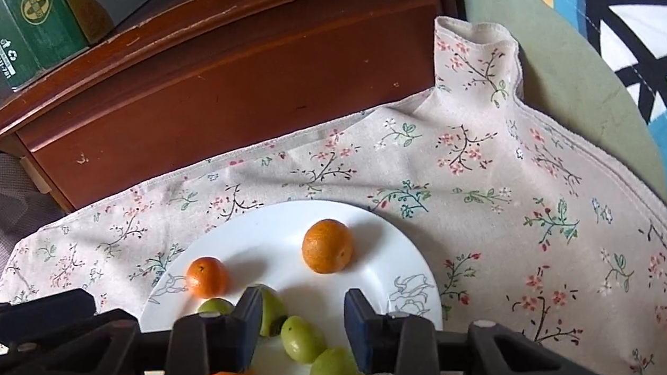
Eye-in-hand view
the orange at x=327, y=244 - width - 0.03 meters
